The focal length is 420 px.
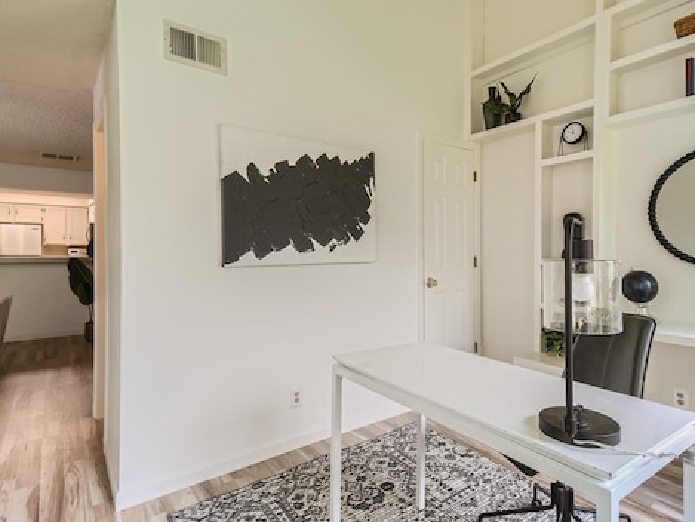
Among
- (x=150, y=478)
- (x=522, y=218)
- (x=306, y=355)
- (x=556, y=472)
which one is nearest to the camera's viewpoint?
(x=556, y=472)

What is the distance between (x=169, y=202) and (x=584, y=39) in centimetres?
291

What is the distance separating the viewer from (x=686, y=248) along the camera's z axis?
2.31 meters

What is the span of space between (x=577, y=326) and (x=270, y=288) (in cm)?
184

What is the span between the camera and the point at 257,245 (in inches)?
98.1

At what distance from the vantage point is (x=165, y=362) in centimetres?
227

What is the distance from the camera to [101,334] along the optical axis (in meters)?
3.12

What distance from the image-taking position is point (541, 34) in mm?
3103

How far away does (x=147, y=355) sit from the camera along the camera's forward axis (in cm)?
221

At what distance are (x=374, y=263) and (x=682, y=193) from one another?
6.45 feet

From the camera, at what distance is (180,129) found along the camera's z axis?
7.48 feet

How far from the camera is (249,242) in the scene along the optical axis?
2.47m

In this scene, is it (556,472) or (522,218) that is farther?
(522,218)

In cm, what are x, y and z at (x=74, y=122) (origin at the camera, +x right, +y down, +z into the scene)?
(-251, -129, 421)

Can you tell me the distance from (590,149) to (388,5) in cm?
177

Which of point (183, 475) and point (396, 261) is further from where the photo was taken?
point (396, 261)

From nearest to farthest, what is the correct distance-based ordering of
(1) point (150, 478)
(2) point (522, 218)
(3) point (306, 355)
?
(1) point (150, 478)
(3) point (306, 355)
(2) point (522, 218)

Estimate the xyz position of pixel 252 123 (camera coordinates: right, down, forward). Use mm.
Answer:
(-534, -792, 2496)

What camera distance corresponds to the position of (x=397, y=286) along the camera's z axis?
313 centimetres

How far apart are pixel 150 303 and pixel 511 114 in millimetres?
2818

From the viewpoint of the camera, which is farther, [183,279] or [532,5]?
[532,5]

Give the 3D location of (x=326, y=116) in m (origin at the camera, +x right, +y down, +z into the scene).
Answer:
(-0.12, -0.94, 2.76)

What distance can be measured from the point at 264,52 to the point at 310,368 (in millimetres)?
1939
